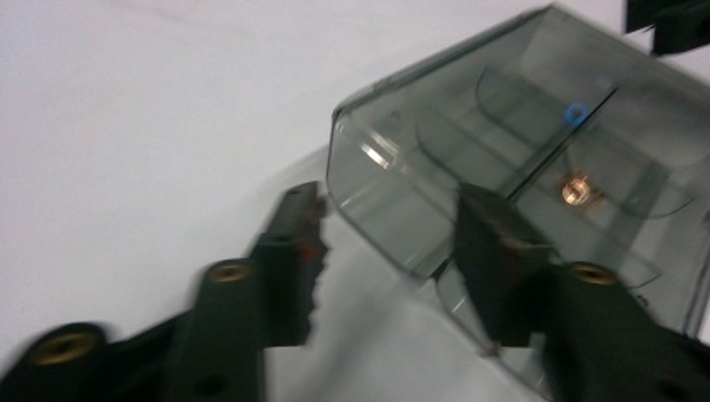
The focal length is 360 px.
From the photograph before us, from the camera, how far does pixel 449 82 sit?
0.186 meters

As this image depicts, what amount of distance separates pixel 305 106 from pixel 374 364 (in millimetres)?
137

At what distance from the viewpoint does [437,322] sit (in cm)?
13.8

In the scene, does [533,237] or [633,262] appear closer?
[533,237]

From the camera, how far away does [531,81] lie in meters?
0.248

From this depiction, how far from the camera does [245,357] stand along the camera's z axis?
0.172 ft

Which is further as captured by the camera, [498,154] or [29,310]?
[498,154]

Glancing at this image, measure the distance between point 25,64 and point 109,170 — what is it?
9.1 cm

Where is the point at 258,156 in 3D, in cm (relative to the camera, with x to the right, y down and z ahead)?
(-4.6, -2.1, 17.4)

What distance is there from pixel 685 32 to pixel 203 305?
0.828 ft

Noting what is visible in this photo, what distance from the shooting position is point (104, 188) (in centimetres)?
15.0

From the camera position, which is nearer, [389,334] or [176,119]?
[389,334]

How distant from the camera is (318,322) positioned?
13.1cm

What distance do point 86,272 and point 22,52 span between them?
0.145 metres

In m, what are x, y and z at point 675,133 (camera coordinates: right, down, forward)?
(0.183, -0.039, 0.206)

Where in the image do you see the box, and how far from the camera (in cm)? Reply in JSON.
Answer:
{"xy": [518, 158], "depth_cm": 19.9}

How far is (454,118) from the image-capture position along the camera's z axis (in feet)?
0.694

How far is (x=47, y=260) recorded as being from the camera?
129 mm
